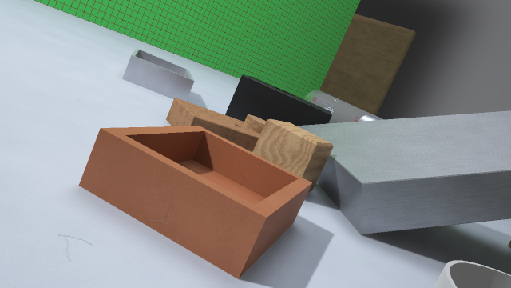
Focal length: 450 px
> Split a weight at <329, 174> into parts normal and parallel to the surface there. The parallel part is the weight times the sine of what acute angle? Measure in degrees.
64
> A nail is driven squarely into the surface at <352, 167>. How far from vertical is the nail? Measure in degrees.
27
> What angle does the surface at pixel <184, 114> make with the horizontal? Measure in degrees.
90
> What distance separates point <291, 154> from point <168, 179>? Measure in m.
0.118
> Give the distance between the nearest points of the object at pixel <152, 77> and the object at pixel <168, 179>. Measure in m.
0.181
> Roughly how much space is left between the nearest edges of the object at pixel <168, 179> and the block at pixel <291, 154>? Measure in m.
0.041
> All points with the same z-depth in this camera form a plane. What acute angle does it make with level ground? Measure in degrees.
80
